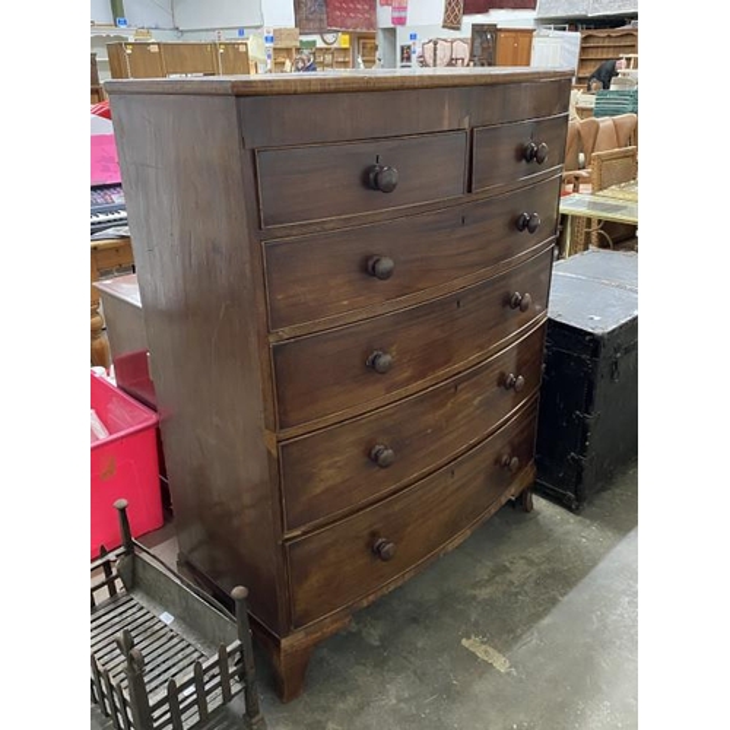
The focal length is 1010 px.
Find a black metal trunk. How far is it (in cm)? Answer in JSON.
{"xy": [589, 375], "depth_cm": 292.1}
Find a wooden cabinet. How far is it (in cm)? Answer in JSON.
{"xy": [340, 323], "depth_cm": 211.1}
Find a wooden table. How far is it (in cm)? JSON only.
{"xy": [104, 269], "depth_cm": 368.7}
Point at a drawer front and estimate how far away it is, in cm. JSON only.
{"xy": [402, 256], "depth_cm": 217.4}
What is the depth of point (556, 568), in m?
2.819
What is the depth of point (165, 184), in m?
2.126
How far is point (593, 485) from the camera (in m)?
3.104
